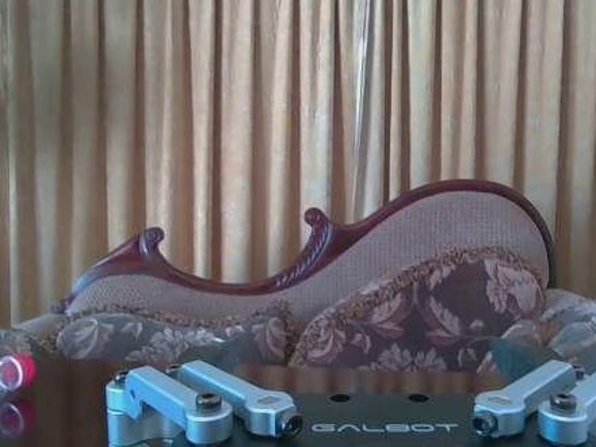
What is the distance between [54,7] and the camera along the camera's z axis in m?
2.442

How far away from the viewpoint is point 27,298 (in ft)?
8.277

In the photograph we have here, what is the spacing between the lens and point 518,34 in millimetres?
2245

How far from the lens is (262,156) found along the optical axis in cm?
236.5

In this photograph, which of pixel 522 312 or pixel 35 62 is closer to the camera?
pixel 522 312

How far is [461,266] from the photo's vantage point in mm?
1492

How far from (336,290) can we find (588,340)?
881mm

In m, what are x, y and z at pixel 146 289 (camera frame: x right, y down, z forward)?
(-0.497, 0.218, 1.804)

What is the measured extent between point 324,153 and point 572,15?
4.080 feet

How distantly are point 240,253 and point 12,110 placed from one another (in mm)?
1218

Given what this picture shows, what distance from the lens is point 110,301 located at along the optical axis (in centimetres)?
177.5

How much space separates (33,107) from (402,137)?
1.665 meters

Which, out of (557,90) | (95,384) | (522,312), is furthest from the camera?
(557,90)

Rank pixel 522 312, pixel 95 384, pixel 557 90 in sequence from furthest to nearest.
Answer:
pixel 557 90 → pixel 522 312 → pixel 95 384

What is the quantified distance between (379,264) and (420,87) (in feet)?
3.192

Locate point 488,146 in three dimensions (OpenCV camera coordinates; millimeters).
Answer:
(845, -340, 2292)

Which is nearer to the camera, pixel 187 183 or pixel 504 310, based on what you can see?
pixel 504 310

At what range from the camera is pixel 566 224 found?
224.9 centimetres

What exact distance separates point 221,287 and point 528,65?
1.621 metres

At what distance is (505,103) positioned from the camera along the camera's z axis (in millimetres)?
2265

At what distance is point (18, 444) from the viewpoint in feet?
1.408

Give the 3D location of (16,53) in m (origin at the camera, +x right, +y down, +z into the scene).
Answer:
(-1.253, -0.762, 2.469)

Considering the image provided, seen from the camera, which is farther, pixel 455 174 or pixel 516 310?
pixel 455 174
